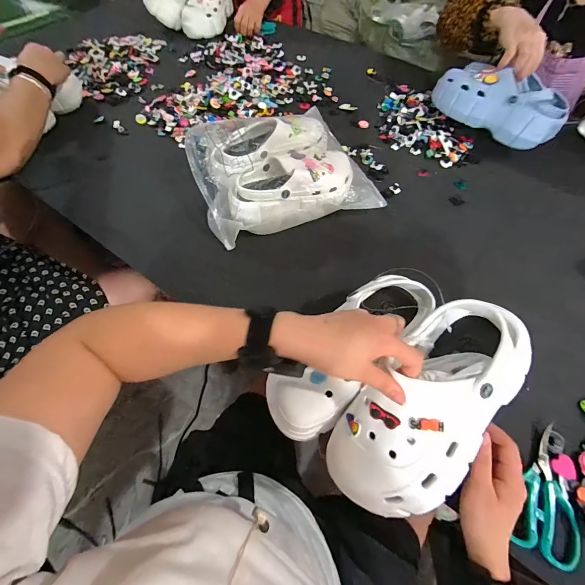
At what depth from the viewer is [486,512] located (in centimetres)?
33.6

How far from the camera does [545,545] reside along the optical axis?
36.2 cm

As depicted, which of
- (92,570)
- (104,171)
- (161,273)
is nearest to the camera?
(92,570)

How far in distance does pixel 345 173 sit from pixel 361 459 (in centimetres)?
46.8

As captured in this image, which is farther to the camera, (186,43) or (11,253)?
(186,43)

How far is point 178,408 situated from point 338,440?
0.972 metres

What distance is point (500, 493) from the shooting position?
0.337 metres

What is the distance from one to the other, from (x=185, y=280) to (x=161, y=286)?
4.8 cm

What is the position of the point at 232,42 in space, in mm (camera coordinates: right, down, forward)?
(-183, -757, 863)

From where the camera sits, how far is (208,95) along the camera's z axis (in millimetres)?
763

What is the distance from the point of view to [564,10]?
2.445 ft

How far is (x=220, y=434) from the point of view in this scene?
1.772ft

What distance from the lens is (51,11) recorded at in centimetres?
120.9

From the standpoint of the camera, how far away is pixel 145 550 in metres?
0.231

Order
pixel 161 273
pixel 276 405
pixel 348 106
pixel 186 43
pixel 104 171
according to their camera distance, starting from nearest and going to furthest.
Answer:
1. pixel 276 405
2. pixel 161 273
3. pixel 104 171
4. pixel 348 106
5. pixel 186 43

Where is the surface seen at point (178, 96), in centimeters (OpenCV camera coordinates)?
(-30.1, -51.8, 75.5)

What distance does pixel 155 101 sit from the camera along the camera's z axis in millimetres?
749

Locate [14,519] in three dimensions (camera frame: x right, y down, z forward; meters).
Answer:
(-0.150, 0.121, 0.162)

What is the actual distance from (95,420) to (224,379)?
1.046 m

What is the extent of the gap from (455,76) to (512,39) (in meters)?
0.111

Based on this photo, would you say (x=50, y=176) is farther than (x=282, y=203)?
Yes

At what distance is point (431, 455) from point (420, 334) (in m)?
0.124
